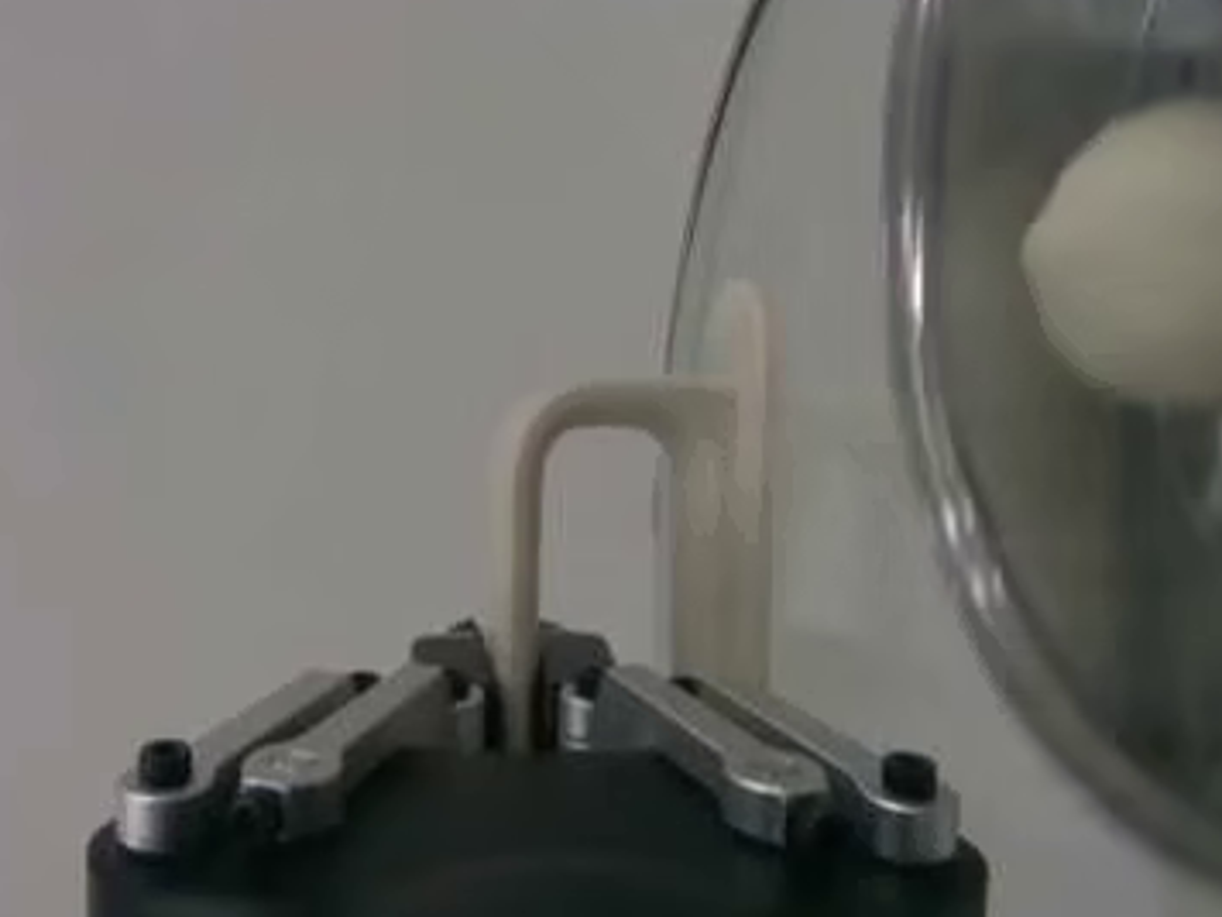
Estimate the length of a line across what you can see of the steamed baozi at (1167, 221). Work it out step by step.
Physical span ≈ 7.9 cm
Opposite edges: (1167, 104), (1167, 403)
Span in pixels = 403 − 104 = 299 px
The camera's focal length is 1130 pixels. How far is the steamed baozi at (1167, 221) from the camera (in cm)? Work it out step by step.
Distance from the camera = focal length × physical span / span in pixels = 1130 × 7.9 / 299 = 29.9 cm
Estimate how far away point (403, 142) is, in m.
0.516
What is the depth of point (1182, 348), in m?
0.279
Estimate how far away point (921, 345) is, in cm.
32.1
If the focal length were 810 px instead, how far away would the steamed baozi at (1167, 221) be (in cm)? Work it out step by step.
Distance from the camera = focal length × physical span / span in pixels = 810 × 7.9 / 299 = 21.4 cm
